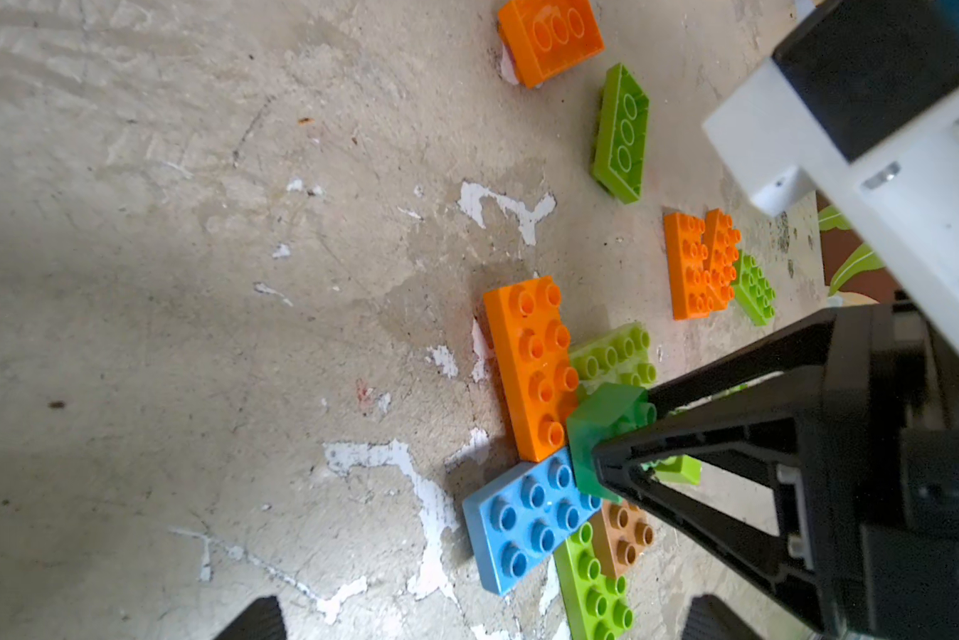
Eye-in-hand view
- Suppose the fingers open to 3 cm. Is the blue brick at pixel (528, 510) too wide to slip between them? Return a boolean.
- true
- When the lime green brick at pixel (622, 127) is moved over to the blue brick at pixel (528, 510), does it end up farther from the camera or closer to it?
- closer
- Toward the orange brick at pixel (537, 371), does the lime green brick at pixel (622, 127) need to move up or down in the image?
- down
- Where is the blue brick at pixel (528, 510) vertically in the frame compared to the lime green brick at pixel (622, 127), up or down?
- down
